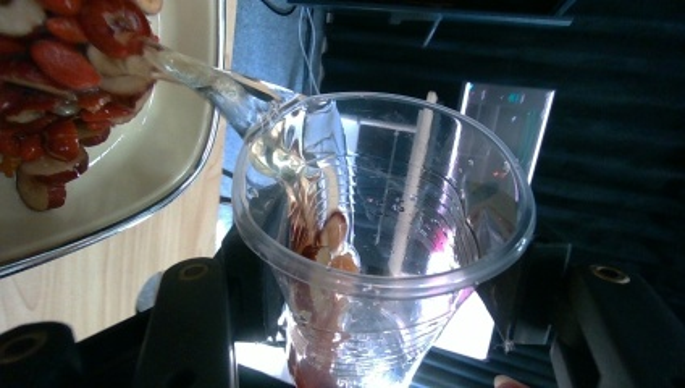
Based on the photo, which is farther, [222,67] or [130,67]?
[222,67]

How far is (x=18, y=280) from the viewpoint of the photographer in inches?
8.45

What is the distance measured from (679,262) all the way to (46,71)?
2.458m

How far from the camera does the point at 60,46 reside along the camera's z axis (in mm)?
80

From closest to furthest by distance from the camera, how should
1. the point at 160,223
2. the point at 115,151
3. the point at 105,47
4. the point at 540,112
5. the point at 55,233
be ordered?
the point at 105,47
the point at 55,233
the point at 115,151
the point at 160,223
the point at 540,112

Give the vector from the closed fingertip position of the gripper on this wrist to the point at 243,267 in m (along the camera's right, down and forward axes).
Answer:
(-0.030, 0.009, -0.037)

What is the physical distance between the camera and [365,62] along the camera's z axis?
1942 mm

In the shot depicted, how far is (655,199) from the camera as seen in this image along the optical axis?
1.716 metres

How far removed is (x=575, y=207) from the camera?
1.813 metres

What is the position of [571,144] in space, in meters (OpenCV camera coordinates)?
(1.150, -0.245, 1.750)

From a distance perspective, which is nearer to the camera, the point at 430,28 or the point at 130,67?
the point at 130,67

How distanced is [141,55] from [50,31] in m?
0.018

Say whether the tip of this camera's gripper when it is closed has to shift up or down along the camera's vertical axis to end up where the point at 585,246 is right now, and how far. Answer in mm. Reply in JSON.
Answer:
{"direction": "down", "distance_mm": 274}

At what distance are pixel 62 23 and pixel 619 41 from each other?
7.040ft

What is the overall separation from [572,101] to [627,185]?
19.82 inches

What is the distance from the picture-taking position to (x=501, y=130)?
5.097 ft

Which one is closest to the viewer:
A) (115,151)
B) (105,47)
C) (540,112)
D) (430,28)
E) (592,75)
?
(105,47)

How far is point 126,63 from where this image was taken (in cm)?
8.9

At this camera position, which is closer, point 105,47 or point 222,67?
point 105,47

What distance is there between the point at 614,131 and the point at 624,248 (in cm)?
60.9

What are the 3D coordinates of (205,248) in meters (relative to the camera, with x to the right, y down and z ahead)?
(-0.150, 0.060, 0.388)

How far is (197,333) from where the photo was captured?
0.178ft

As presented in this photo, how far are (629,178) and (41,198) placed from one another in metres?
2.215

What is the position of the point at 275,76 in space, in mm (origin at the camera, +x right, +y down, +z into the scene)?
(-302, -532, 1598)

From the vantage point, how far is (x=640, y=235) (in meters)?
1.770

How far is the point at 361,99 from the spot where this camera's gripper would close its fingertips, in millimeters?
39

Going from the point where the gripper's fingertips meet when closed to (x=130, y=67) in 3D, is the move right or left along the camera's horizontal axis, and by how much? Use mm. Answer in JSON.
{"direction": "left", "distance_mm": 64}
